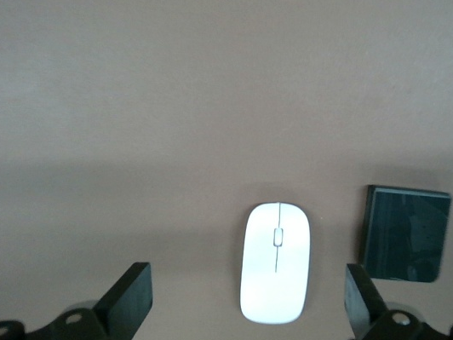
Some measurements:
Q: open gripper how much for the mouse? Give it in cm. Leave out the unit.
A: 5.6
Q: Length of the mouse? Give it in cm. Leave out the unit.
A: 11.0
